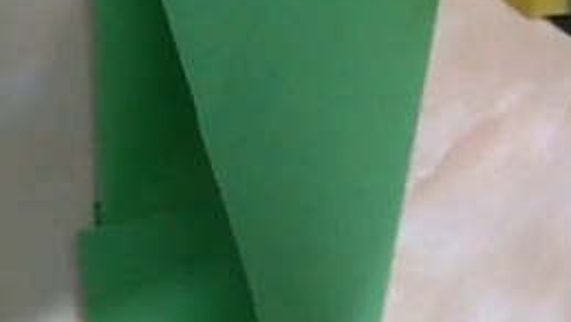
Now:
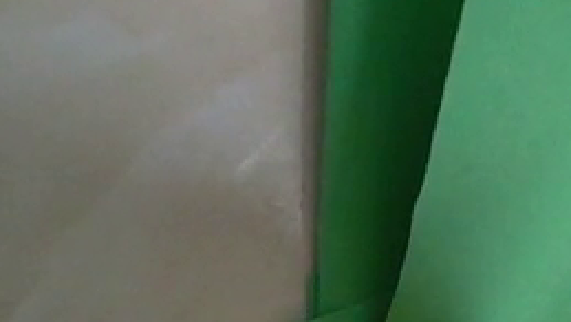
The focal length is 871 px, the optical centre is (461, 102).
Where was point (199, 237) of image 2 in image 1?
[6, 171]
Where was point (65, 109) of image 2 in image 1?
out of view
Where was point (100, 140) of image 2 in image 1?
out of view
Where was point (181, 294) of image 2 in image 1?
out of view
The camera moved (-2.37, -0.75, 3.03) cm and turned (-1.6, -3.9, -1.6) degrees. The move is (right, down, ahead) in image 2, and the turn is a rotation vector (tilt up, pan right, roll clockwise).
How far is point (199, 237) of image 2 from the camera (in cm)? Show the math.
Same point in image 1: (6, 171)
Lens distortion: small
Without the rotation = (6, 171) rotated by (1.6, 3.9, 1.6) degrees = (78, 133)
Shift in x = 78 − 199 = -121 px
Pixels from centre = 78 − 461 = -383 px
Depth = (focal length × move right − pixels from centre × move ahead) / shift = (871 × (-2.37) − (-383) × 3.03) / (-121) = (-2064.27 − (-1160.49)) / (-121) = -903.78 / (-121) = 7.5 cm
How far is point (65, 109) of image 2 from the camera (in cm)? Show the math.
Same point in image 1: out of view, so can't triangulate
Depth ≈ 6.4 cm
